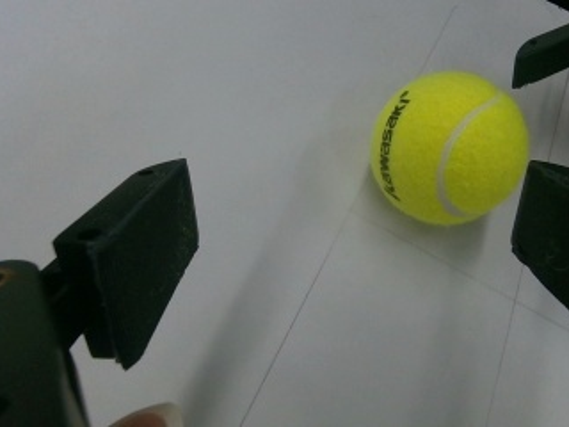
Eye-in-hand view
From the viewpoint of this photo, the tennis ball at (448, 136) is 14.3 cm away.
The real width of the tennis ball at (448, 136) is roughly 6.2 cm.
